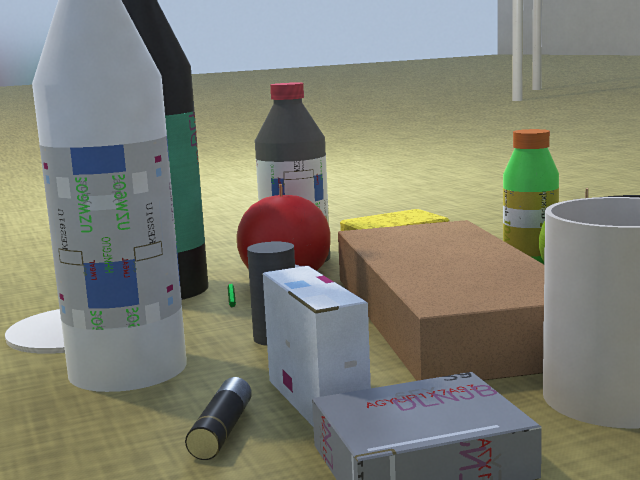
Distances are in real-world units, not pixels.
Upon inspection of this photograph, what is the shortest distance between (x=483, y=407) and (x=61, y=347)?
0.315 metres

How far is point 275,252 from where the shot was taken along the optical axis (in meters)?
0.582

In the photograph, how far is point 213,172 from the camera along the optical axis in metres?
1.371

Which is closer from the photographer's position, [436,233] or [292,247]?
[292,247]

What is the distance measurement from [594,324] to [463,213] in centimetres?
54.5

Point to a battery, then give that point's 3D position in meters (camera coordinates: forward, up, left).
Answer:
[218, 419], at (0.447, -0.092, 0.052)

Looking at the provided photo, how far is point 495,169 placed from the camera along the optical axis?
1271mm

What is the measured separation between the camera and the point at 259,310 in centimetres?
59.4

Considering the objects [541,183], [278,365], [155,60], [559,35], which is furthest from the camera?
[559,35]

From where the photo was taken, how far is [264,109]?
247.2 centimetres

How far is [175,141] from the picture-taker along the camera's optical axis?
685 millimetres

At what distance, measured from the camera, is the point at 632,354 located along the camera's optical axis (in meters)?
0.443

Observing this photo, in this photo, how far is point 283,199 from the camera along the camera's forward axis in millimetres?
726

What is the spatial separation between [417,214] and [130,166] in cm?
40.1

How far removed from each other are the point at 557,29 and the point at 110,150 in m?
5.209

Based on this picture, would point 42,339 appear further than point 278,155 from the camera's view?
No

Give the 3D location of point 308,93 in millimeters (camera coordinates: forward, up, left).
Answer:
(3029, 510, 40)

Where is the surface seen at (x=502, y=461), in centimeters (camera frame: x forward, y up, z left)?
(39.8, -10.1, -8.3)

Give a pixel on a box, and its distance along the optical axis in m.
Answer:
(449,298), 0.538 m
